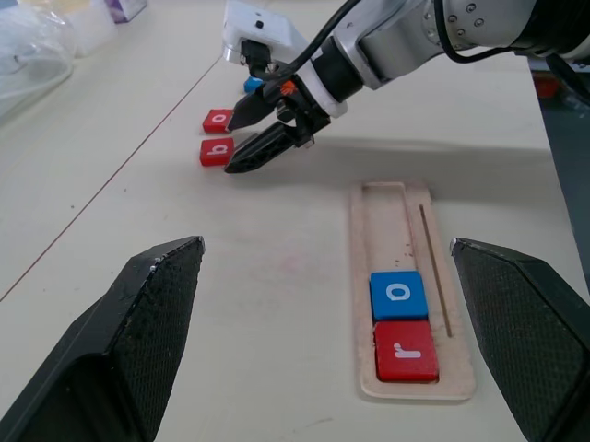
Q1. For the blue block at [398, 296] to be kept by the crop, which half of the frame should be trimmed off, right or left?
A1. left

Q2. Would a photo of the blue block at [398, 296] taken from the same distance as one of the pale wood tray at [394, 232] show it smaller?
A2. yes

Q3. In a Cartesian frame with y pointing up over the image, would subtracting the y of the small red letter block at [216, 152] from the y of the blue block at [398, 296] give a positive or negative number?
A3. negative

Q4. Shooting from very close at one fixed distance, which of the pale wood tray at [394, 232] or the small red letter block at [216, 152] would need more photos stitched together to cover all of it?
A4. the pale wood tray

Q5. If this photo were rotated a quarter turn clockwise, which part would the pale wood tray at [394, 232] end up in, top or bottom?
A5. bottom

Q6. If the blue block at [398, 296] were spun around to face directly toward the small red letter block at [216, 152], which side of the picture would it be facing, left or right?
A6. left

